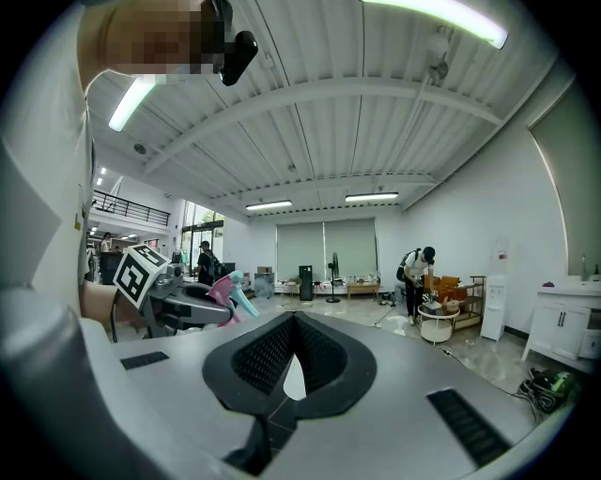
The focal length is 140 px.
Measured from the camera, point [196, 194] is 276cm away.
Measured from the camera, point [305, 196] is 342cm away.
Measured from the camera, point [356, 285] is 371cm away.
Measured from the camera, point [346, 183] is 250cm away.
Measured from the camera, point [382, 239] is 384cm away.
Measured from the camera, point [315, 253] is 428cm away.
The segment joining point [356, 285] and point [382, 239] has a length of 155cm.
